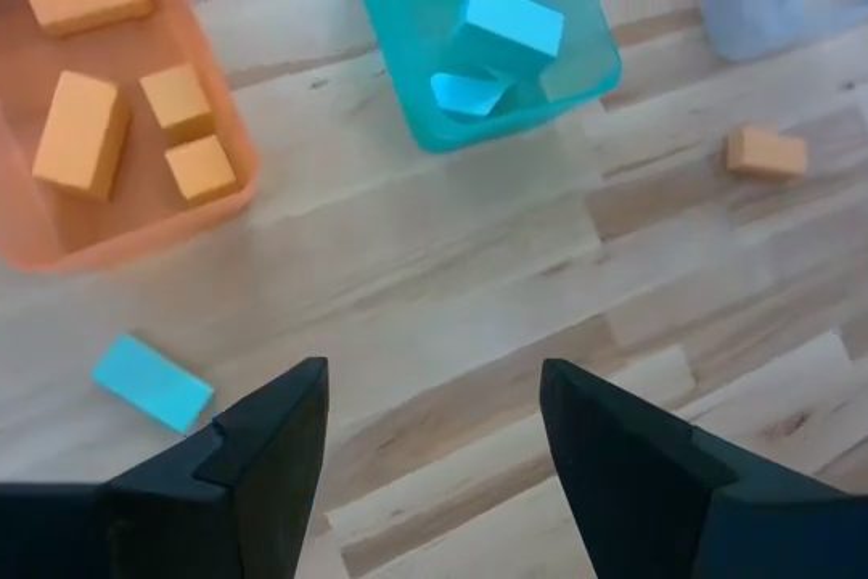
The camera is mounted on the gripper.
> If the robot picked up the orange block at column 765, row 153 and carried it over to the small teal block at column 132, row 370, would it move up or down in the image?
down
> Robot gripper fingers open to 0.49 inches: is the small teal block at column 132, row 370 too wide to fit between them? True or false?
true
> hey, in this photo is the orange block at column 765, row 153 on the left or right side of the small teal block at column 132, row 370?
right
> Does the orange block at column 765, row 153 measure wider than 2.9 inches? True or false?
false
